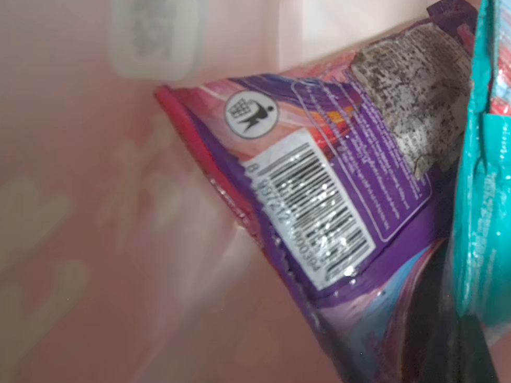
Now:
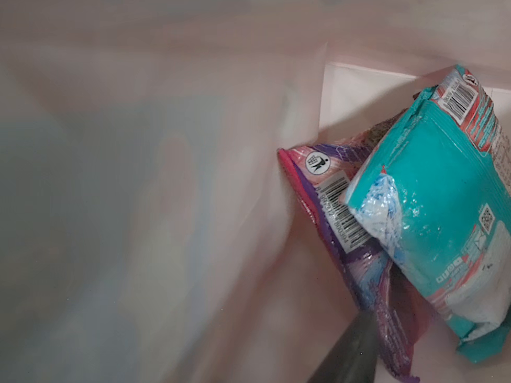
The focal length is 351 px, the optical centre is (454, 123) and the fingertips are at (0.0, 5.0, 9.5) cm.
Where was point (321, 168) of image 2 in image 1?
[259, 125]
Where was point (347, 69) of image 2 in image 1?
out of view
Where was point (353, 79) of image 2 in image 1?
out of view
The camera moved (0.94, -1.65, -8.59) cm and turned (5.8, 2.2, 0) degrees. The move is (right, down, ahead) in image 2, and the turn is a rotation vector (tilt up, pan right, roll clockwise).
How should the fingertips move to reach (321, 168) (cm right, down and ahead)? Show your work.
In image 1: (259, 125)
Lens distortion: small
With the camera's turn undone = (259, 125) rotated by (-5.8, -2.2, 0) degrees = (240, 161)
Parallax in x = 240 − 321 = -81 px
Pixels from centre = 240 − 454 = -214 px
Depth = (focal length × move right − pixels from centre × move ahead) / parallax = (351 × 0.94 − (-214) × (-8.59)) / (-81) = (329.94 − 1838.26) / (-81) = -1508.32 / (-81) = 18.6 cm
Right of the camera ≈ -7.1 cm
Down from the camera ≈ 2.2 cm
From the fingertips = (right, down, depth) − fingertips = (-7.1, 2.2, 18.6) − (0.0, 5.0, 9.5) = (-7.1, -2.8, 9.1) cm
Is that point where the fingertips would close? no
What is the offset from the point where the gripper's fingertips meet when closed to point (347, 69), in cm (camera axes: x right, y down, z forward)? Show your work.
In image 1: out of view, so can't triangulate
Depth by eye ≈ 24.6 cm
Right of the camera ≈ -7.5 cm
Down from the camera ≈ -3.5 cm
From the fingertips = (right, down, depth) − fingertips = (-7.5, -3.5, 24.6) − (0.0, 5.0, 9.5) = (-7.5, -8.5, 15.1) cm
Is that point where the fingertips would close? no
